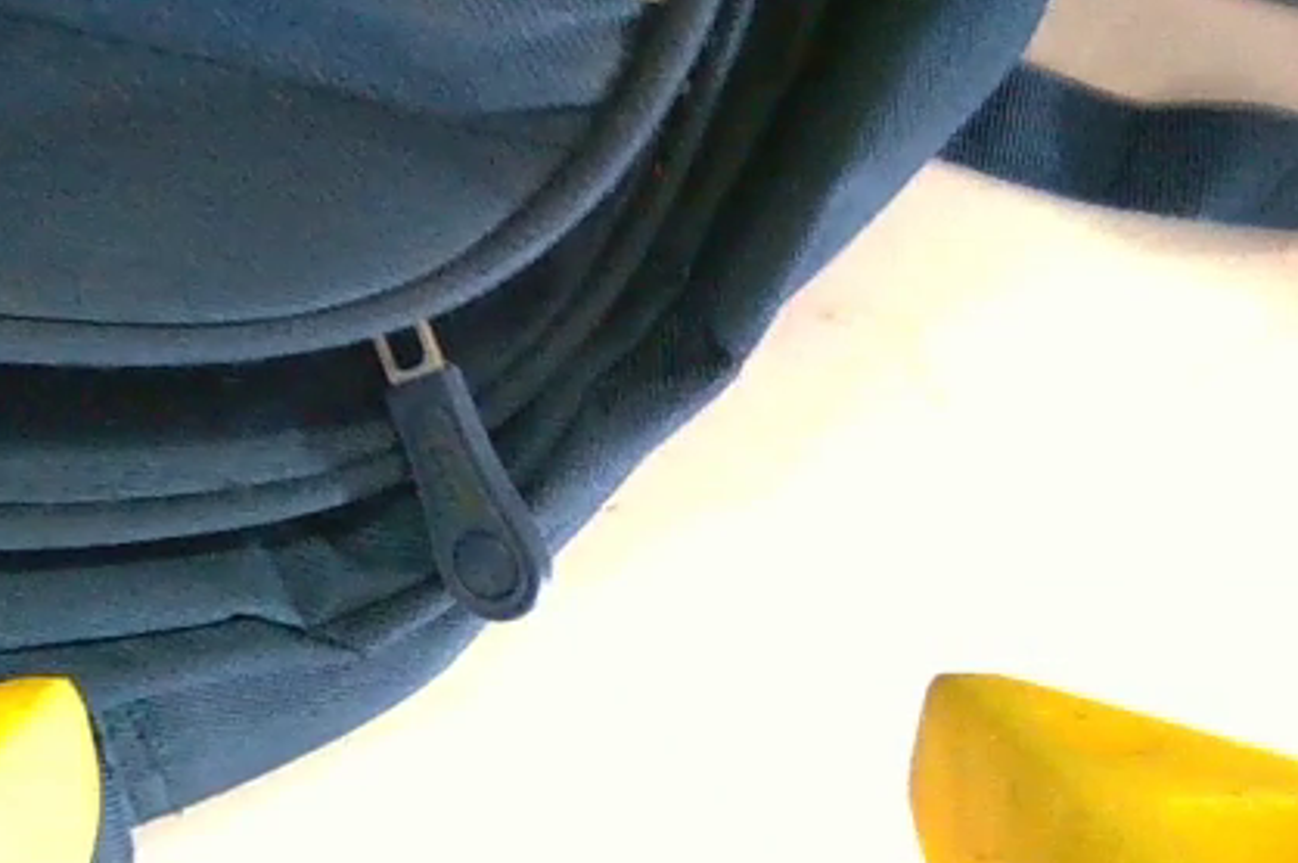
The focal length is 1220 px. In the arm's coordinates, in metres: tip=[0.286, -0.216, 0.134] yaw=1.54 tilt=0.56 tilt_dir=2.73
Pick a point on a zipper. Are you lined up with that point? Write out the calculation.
Zipper: at (489, 544)
Going straight down, the gripper lands at: (399, 592)
Offset right in the picture ≈ 0.009 m
Offset up in the picture ≈ 0.007 m
Picture right, in the arm's axes = (cos(yaw), sin(yaw)) = (cos(1.54), sin(1.54)) = (0.031, 1.000)
Picture up, in the arm's axes = (-sin(yaw), cos(yaw)) = (-1.000, 0.031)
Move = offset right × picture right + offset up × picture up = 0.009 × (0.031, 1.000) + 0.007 × (-1.000, 0.031) = (-0.007, 0.009) m
Goal = tip + move = (0.286, -0.216) + (-0.007, 0.009) = (0.279, -0.207) m
Distance to move = √((-0.007)² + 0.009²) = 0.011 m
Lined up (within 0.02 m)? 0.011 < 0.02, so yes
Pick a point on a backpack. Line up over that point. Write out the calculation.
Backpack: at (156, 125)
Going straight down, the gripper lands at: (399, 592)
Offset right in the picture ≈ -0.028 m
Offset up in the picture ≈ 0.051 m
Picture right, in the arm's axes = (cos(yaw), sin(yaw)) = (cos(1.54), sin(1.54)) = (0.031, 1.000)
Picture up, in the arm's axes = (-sin(yaw), cos(yaw)) = (-1.000, 0.031)
Move = offset right × picture right + offset up × picture up = -0.028 × (0.031, 1.000) + 0.051 × (-1.000, 0.031) = (-0.052, -0.026) m
Goal = tip + move = (0.286, -0.216) + (-0.052, -0.026) = (0.234, -0.242) m
Distance to move = √((-0.052)² + (-0.026)²) = 0.058 m
Already lined up (within 0.02 m)? 0.058 ≥ 0.02, so no
